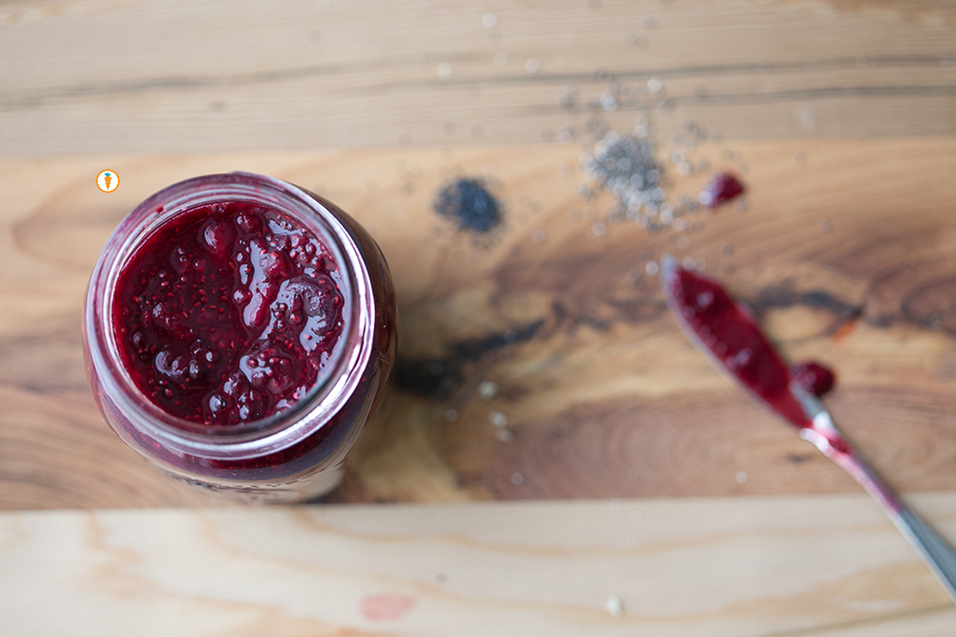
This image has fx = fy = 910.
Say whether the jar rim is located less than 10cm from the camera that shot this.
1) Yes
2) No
2
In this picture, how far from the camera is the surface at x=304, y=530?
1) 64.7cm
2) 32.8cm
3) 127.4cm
2
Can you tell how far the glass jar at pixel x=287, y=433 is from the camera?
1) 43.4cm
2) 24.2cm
2
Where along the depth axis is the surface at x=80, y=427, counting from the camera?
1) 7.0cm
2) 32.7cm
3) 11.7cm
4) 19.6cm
2
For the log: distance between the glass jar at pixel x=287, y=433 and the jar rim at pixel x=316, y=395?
1.5cm.
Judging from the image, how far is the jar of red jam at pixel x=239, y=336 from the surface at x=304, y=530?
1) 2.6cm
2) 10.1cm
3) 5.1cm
2
